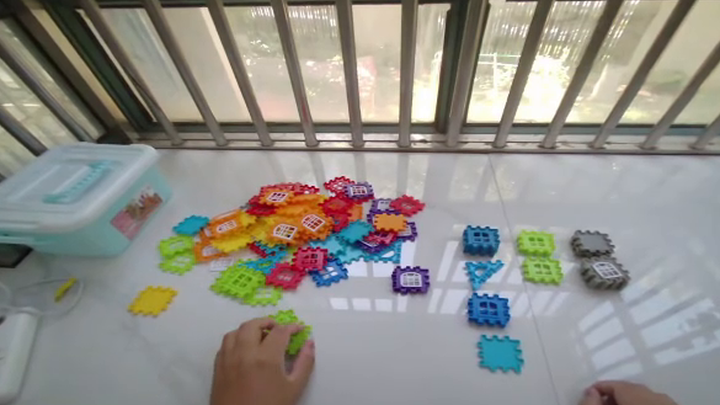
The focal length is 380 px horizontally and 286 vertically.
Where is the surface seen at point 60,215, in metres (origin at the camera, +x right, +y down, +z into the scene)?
(-0.397, 0.023, 0.528)

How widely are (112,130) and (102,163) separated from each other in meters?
0.276

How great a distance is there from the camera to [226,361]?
422 mm

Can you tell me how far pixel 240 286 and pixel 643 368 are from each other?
1.786 meters

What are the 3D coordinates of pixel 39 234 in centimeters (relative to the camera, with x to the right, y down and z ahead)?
(-41.3, 5.5, 51.3)

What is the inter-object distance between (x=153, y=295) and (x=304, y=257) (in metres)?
0.222

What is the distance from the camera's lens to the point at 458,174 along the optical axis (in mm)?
945

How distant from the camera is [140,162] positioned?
620 mm

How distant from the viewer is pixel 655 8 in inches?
267.77

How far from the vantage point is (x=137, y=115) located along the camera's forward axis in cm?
90.8

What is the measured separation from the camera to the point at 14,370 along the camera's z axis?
46.9cm

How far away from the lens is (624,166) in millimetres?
794

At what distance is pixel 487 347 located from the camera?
451 mm

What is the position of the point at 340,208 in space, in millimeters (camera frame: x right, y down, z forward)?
(-32, 14, 659)

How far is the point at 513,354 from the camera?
44.4 cm
